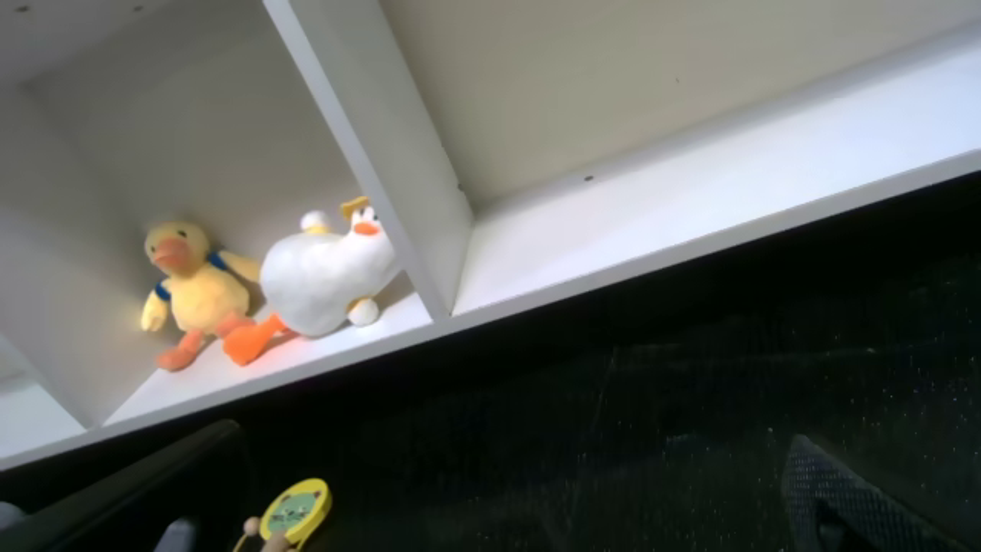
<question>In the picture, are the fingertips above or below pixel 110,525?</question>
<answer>Above.</answer>
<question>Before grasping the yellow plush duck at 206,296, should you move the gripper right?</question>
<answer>no</answer>
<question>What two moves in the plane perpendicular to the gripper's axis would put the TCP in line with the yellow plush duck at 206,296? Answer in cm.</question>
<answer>25.8 centimetres left / 15.0 centimetres down.</answer>
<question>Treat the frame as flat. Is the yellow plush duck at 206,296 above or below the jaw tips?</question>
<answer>Above.</answer>
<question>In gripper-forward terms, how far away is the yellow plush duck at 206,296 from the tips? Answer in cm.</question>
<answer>30.8 centimetres forward.</answer>
